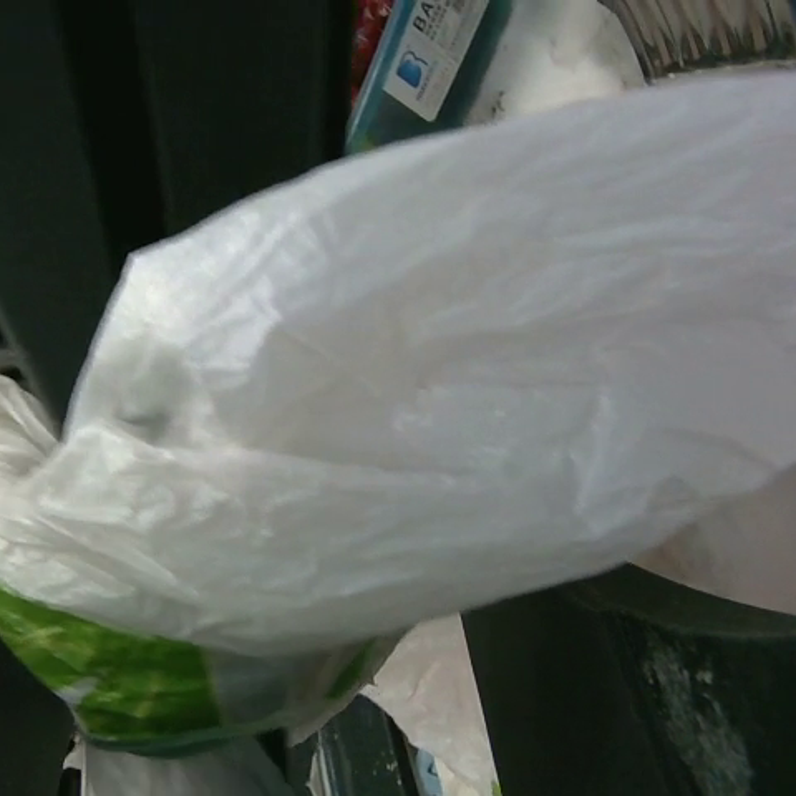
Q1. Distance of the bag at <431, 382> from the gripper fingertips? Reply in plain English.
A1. 87 mm.

